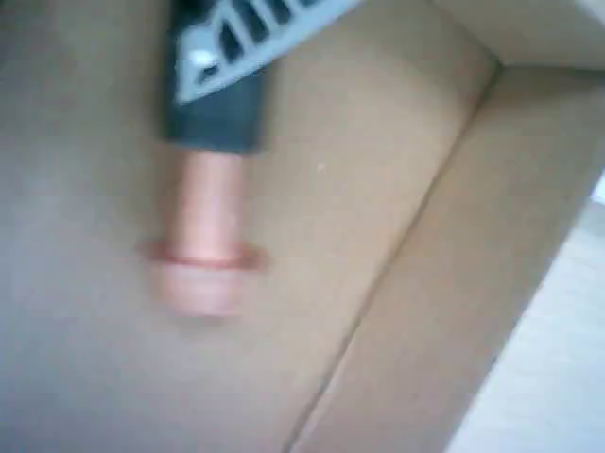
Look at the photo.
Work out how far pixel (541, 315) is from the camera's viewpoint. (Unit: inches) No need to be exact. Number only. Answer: 6
